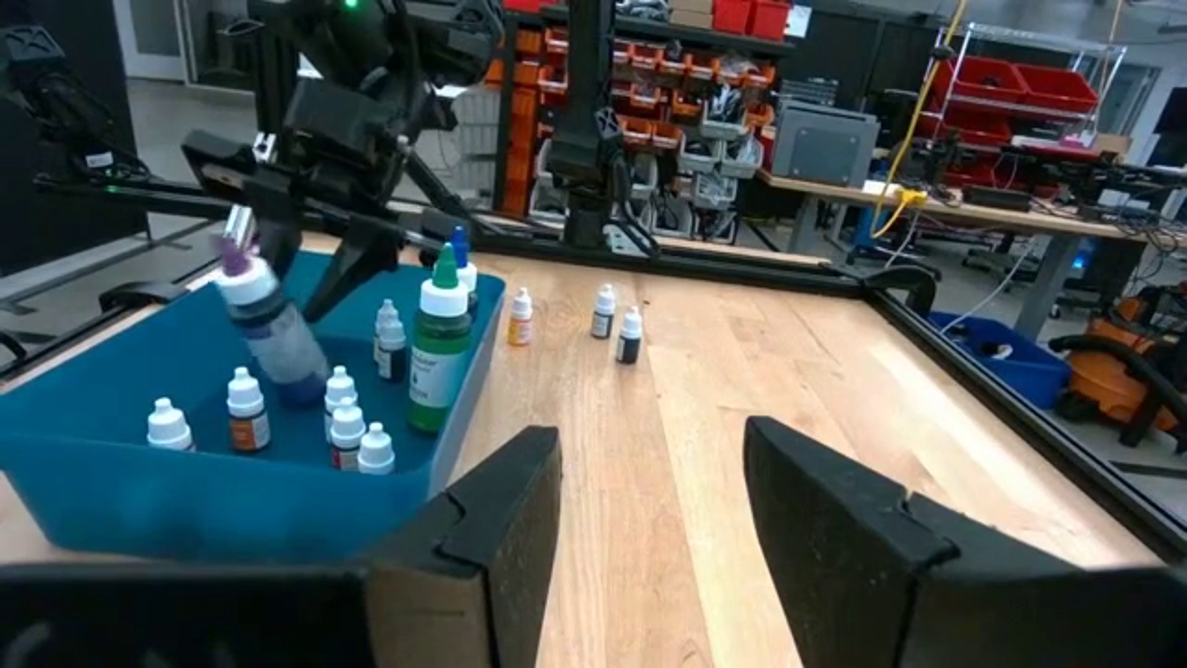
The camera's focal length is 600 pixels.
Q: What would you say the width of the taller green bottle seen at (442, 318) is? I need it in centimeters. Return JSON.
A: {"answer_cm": 3.3}
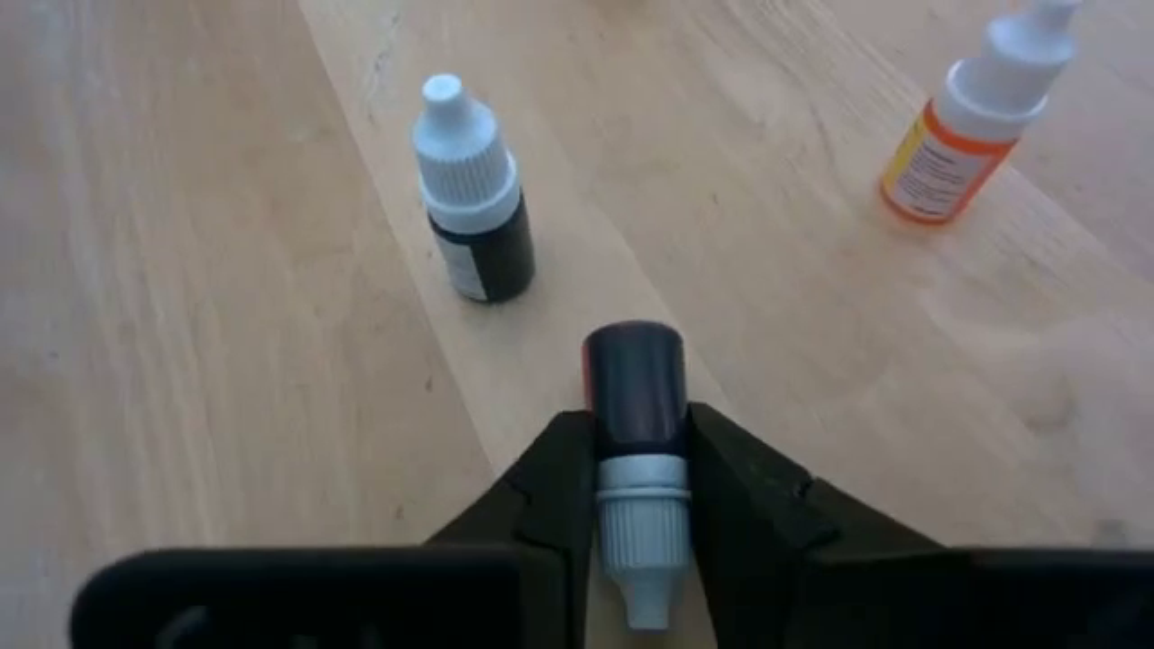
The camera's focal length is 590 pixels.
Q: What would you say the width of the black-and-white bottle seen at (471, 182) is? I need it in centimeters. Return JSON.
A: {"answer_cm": 1.6}
